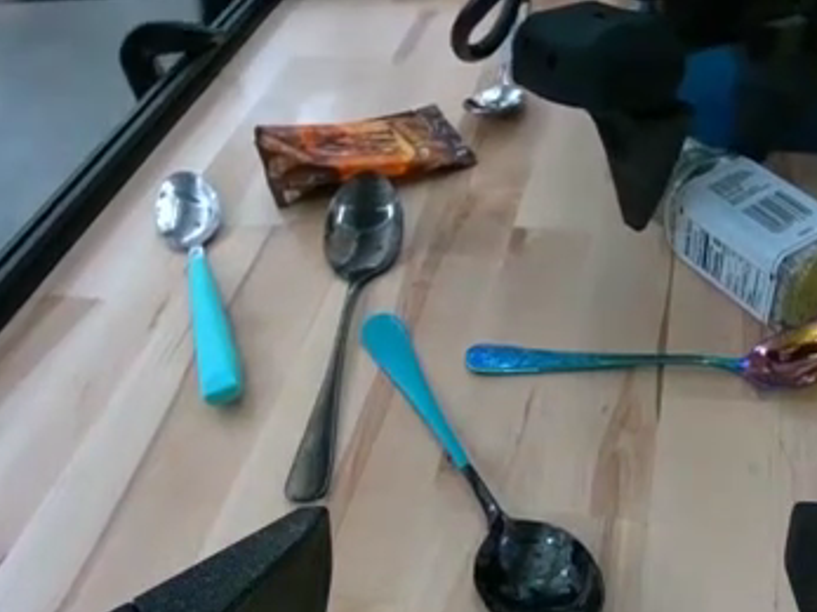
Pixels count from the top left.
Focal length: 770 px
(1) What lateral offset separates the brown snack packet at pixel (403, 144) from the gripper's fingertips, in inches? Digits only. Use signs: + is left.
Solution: +2.6
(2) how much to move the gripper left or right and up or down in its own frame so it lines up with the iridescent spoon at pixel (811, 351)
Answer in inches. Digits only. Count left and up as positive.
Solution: (-4.8, -1.3)
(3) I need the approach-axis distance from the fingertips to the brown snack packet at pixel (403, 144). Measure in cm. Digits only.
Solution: 39.7
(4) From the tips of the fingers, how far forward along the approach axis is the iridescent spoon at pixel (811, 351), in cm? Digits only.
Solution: 20.7
